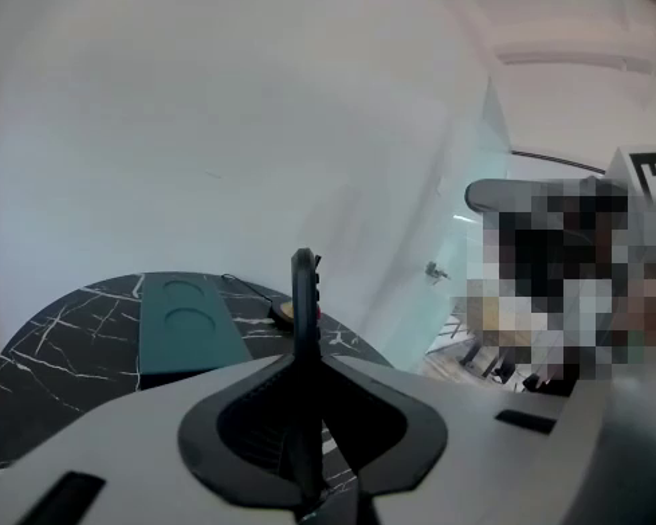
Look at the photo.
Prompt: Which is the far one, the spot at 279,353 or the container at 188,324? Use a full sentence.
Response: Between the spot at 279,353 and the container at 188,324, the object deeper in the scene is the spot at 279,353.

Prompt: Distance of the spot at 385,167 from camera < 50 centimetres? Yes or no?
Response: No

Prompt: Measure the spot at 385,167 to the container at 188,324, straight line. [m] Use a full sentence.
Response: The spot at 385,167 and the container at 188,324 are 0.83 metres apart.

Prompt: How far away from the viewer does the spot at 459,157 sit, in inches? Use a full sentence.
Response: From the lens, the spot at 459,157 is about 40 inches away.

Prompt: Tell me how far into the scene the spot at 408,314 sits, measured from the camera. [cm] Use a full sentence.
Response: Measured from the camera, the spot at 408,314 is 131 centimetres away.

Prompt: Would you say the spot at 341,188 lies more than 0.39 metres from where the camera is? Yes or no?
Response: Yes

